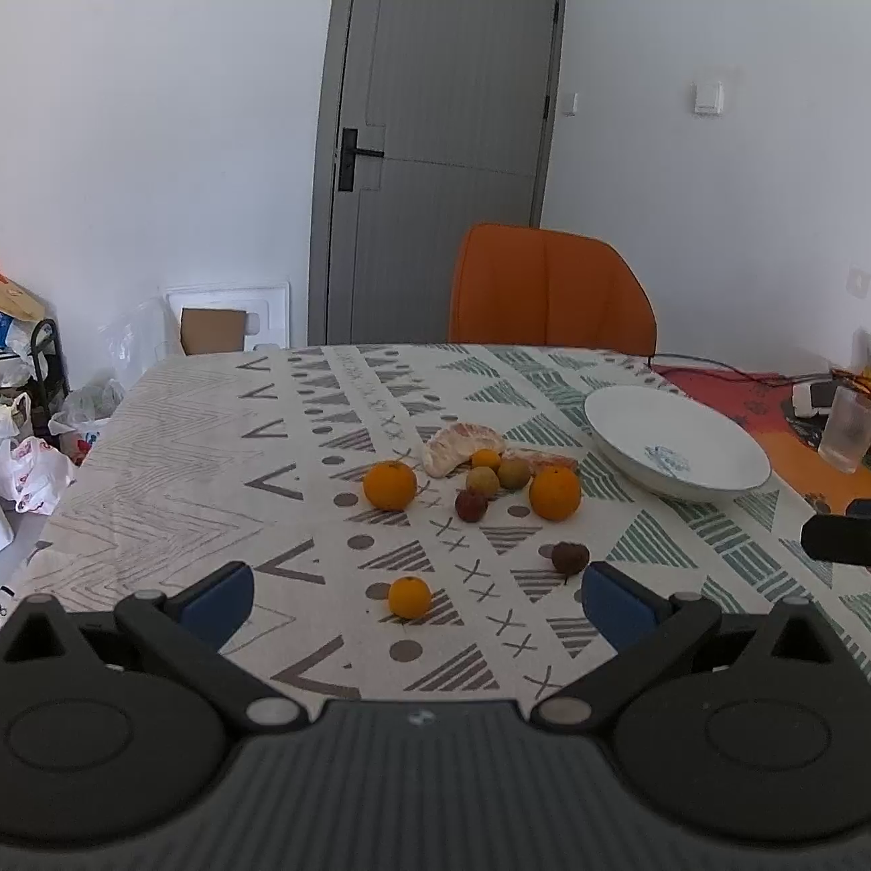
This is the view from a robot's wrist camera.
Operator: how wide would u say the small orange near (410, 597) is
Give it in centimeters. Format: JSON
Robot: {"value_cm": 2.6}
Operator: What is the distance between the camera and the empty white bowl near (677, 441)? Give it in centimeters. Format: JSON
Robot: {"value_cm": 49.1}
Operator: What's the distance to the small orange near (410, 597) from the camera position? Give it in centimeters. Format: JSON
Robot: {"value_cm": 27.4}
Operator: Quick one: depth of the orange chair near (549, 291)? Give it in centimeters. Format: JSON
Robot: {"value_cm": 97.5}
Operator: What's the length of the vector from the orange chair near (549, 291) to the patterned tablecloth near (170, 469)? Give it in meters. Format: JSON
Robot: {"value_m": 0.839}
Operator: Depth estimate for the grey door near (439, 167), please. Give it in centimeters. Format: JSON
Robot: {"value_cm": 161.2}
